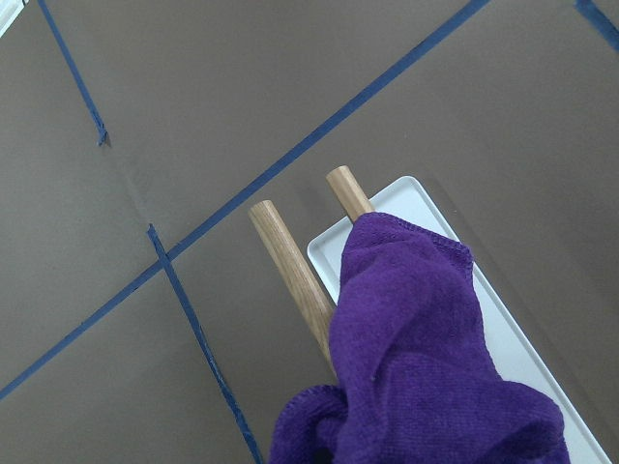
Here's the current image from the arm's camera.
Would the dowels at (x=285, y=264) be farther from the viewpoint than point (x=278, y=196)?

No

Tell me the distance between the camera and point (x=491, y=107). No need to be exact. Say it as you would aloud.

Three hundred twenty-seven millimetres

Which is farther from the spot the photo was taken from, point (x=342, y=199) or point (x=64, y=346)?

Point (x=64, y=346)

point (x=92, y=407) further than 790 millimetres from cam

No

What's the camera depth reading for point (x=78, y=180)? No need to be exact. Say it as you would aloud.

Five hundred nine millimetres

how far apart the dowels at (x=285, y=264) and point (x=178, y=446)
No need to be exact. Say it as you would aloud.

Two hundred ninety-two millimetres

